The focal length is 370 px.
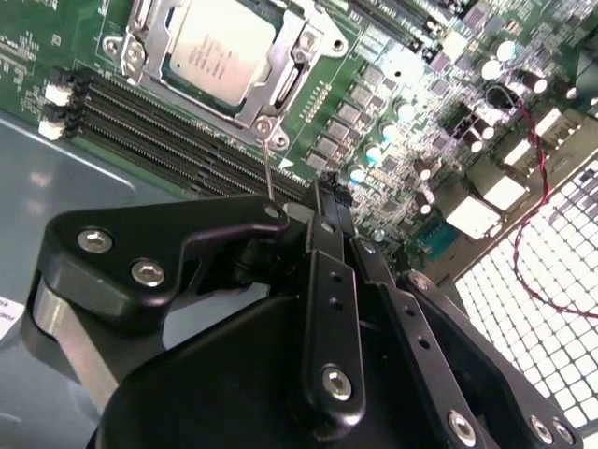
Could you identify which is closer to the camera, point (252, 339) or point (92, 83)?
point (252, 339)

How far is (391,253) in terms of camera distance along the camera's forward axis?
9.41 inches

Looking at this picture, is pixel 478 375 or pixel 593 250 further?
pixel 593 250

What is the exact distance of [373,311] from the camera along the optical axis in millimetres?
98

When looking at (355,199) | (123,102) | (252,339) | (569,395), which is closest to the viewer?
(252,339)

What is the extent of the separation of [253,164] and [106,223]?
0.137 m

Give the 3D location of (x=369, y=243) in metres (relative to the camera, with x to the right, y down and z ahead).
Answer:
(0.025, 0.007, 0.129)

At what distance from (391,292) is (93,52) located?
0.182 m

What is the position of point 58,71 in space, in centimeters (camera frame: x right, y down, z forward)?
(-11.1, -7.0, 17.0)

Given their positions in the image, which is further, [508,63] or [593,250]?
[508,63]

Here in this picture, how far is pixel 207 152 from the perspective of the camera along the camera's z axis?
0.671 feet

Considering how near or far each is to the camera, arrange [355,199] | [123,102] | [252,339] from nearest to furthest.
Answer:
[252,339] < [123,102] < [355,199]

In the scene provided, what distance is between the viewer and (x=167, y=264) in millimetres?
75

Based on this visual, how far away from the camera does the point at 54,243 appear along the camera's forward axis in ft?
0.219

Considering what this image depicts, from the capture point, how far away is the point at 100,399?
6.4 cm

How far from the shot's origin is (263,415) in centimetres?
6.1

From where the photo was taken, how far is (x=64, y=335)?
0.071 metres

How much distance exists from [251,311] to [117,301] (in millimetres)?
28

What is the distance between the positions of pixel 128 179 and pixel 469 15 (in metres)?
0.189

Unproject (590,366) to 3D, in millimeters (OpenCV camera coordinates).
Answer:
(100, 49, 125)

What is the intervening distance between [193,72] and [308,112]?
0.059 meters

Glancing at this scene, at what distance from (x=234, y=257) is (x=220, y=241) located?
1.2 cm

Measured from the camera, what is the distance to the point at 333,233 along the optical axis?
4.76 inches
